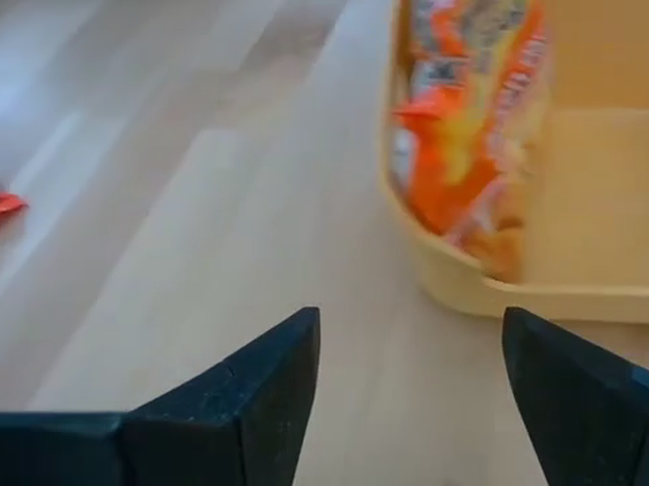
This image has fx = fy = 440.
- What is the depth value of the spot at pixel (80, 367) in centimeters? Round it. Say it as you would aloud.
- Twenty centimetres.
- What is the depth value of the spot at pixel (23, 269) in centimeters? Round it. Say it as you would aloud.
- Twenty-three centimetres.
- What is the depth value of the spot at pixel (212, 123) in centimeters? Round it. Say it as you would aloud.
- Twenty-seven centimetres.
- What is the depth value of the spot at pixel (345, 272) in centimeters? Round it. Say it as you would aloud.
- Twenty centimetres.
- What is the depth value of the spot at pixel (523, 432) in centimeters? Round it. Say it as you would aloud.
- Sixteen centimetres.
